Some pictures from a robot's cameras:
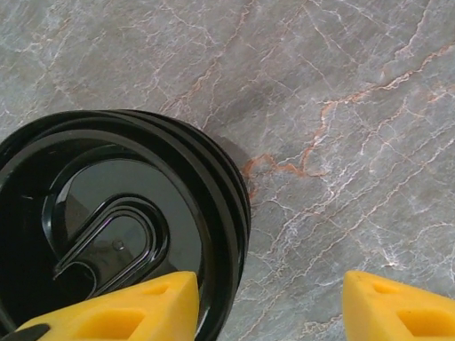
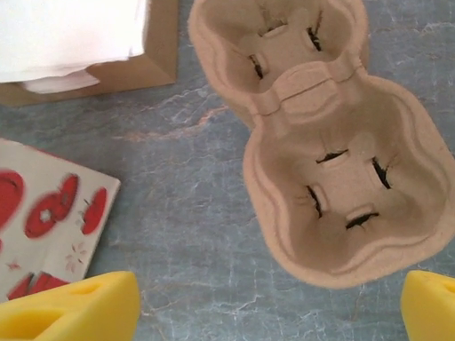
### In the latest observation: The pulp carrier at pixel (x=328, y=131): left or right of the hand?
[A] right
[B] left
A

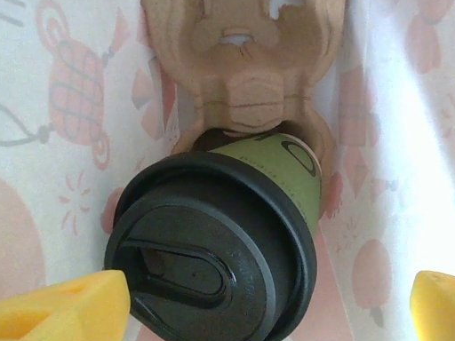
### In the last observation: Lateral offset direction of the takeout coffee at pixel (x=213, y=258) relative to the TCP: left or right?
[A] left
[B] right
A

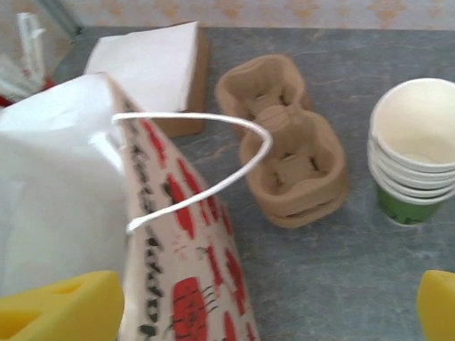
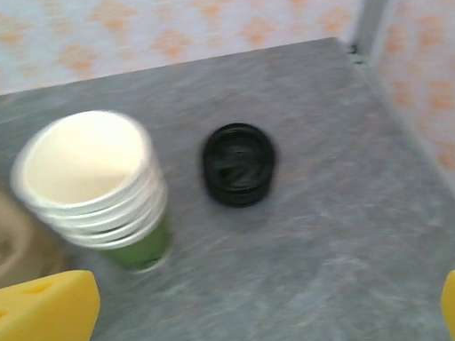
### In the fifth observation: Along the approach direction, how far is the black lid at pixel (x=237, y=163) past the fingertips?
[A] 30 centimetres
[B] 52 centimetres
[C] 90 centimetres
A

